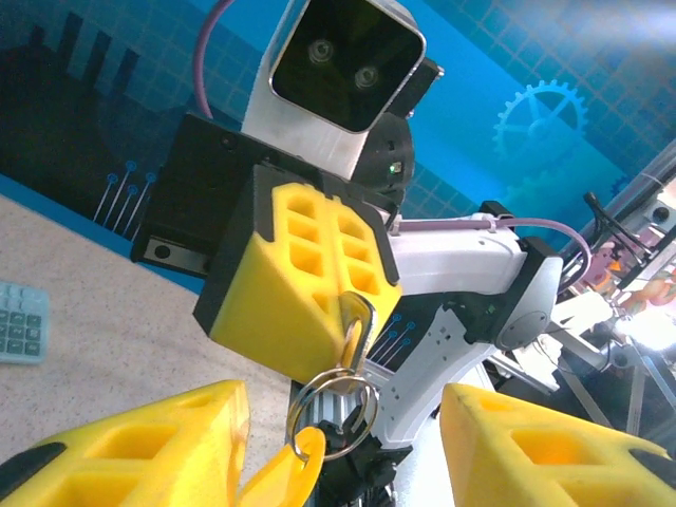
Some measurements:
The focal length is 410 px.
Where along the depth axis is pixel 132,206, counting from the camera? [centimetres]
73.2cm

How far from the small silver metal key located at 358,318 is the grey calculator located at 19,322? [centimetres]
55.4cm

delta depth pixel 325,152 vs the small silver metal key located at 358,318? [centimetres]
7.0cm

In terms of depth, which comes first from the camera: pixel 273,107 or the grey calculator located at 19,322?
pixel 273,107

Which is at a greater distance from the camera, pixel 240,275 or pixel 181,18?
pixel 181,18

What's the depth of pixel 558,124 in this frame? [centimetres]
67.1cm

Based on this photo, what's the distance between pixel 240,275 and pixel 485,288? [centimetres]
30.6cm

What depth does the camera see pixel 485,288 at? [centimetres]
37.0cm

